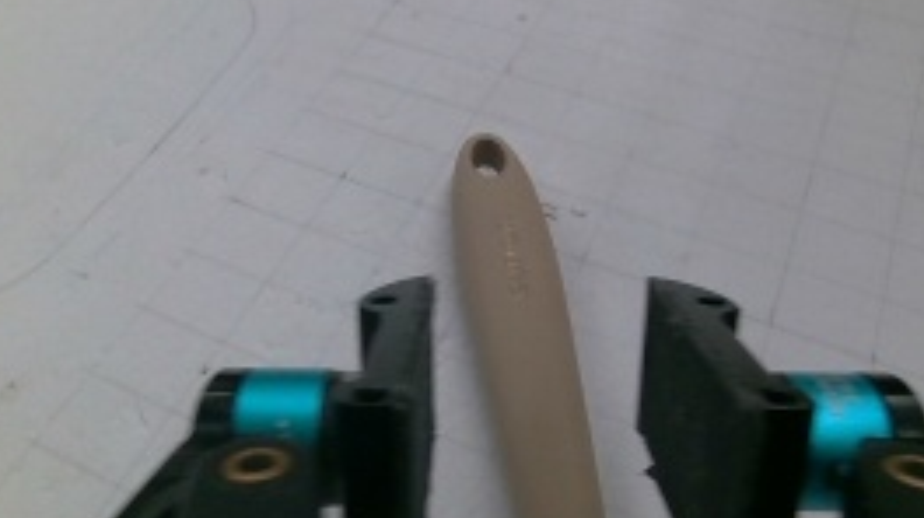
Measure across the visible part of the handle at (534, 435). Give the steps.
True size ≈ 1.9 cm
Endpoints: (497, 444), (586, 424)
Size in the image = √((586 - 497)² + (444 - 424)²) = 91 px
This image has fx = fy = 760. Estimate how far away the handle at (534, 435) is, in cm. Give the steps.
Distance from the camera = focal length × true size / size in the image = 760 × 1.9 / 91 = 15.9 cm
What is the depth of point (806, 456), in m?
0.070
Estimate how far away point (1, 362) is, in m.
0.178
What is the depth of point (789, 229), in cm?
19.9
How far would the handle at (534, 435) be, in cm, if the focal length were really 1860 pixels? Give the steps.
Distance from the camera = focal length × true size / size in the image = 1860 × 1.9 / 91 = 38.8 cm
